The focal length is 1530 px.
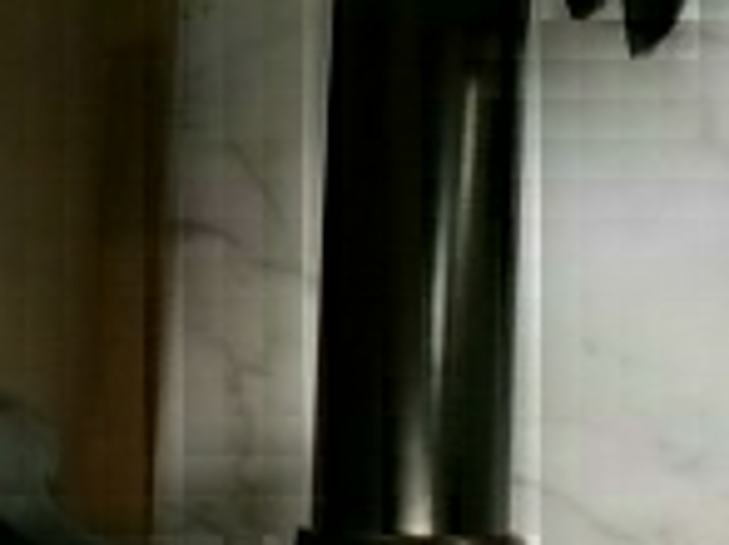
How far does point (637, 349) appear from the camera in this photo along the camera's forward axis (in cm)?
23.7

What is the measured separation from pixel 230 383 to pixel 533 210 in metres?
0.06

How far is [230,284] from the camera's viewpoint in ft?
0.79

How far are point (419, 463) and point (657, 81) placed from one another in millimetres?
108

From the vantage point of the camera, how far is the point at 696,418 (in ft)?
0.78

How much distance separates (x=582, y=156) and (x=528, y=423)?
4.3cm

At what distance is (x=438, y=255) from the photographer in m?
0.15

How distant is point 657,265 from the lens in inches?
9.38

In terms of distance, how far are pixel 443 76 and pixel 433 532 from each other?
0.150 ft

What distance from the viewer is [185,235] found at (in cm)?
24.0

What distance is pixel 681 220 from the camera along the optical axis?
23.8 centimetres

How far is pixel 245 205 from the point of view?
24.1cm

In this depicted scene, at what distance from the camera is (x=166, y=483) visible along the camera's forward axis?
239 millimetres

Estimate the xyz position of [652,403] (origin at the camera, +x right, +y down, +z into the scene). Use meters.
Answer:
(0.044, 0.020, 0.237)

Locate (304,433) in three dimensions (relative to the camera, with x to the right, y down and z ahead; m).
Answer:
(-0.009, 0.025, 0.238)

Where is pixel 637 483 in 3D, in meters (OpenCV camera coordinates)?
(0.042, 0.032, 0.236)
